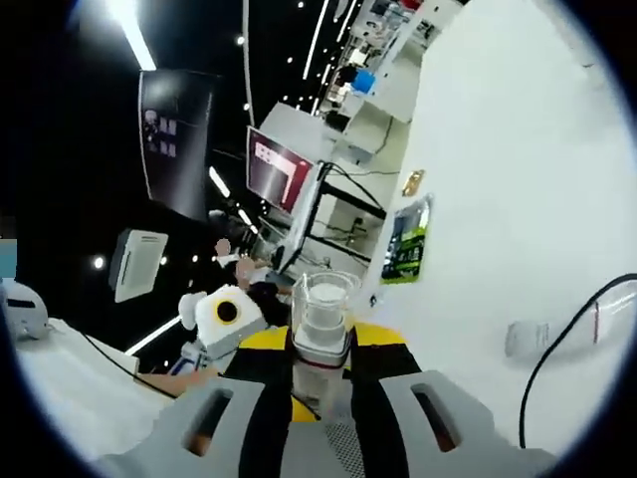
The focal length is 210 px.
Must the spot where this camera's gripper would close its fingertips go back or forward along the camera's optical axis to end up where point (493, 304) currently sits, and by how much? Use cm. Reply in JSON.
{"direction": "forward", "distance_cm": 2.0}

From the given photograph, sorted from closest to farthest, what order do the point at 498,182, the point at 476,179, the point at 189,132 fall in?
the point at 498,182 < the point at 476,179 < the point at 189,132

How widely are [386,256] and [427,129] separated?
0.33 m

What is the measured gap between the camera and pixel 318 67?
449.6 cm

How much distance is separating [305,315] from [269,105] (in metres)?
5.32

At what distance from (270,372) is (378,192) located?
2.20 meters

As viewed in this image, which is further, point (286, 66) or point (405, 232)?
point (286, 66)

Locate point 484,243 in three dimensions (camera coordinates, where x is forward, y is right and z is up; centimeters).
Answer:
(19.0, 19.0, -1.0)

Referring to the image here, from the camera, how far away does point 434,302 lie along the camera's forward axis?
0.761ft

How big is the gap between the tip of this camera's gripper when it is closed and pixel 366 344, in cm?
4.6

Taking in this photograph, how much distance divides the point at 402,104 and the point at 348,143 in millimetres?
1803

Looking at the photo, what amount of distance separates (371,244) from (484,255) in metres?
1.98

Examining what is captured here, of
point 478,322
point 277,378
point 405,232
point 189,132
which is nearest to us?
point 277,378

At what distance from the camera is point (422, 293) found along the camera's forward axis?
0.26 meters

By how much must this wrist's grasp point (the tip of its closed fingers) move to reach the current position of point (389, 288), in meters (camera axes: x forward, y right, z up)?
(0.215, 0.109, -0.037)

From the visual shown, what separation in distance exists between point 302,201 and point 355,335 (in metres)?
0.56

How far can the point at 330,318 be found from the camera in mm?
89

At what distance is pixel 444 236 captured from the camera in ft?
0.87

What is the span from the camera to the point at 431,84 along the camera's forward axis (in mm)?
482

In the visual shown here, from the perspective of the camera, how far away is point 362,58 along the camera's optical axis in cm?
381.1

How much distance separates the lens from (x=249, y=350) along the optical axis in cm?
8.0

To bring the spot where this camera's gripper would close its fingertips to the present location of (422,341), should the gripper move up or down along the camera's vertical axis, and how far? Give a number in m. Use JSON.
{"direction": "down", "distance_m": 0.077}

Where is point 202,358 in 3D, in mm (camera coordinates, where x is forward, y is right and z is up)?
(3804, -2789, -2927)

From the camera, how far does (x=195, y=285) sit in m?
4.29

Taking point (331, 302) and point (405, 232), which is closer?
point (331, 302)

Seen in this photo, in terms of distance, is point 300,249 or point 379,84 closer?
point 300,249

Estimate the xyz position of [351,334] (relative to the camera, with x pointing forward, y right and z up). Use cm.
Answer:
(9.5, 1.6, -4.9)
